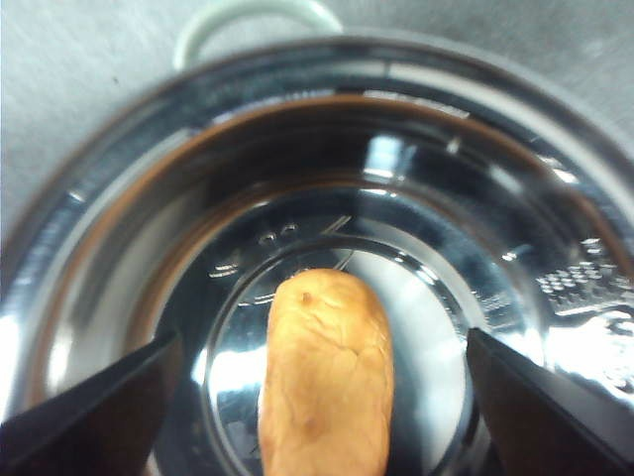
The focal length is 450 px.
In the real scene, the potato at pixel (326,373) and the surface at (342,184) are separated by 8 cm, point to point.
In the real scene, the surface at (248,203) and the surface at (443,313) are separated by 11 cm, point to point.
In the real scene, the surface at (43,331) and the surface at (424,396) are separated by 17 cm, point to point.
In the real scene, the surface at (569,54) and the surface at (547,301) are separated by 22 cm, point to point.
Of the surface at (424,396) and the potato at pixel (326,373), the more remote from the camera is the surface at (424,396).
When the surface at (43,331) and the surface at (342,184) are compared by distance to the camera, the closer is the surface at (43,331).
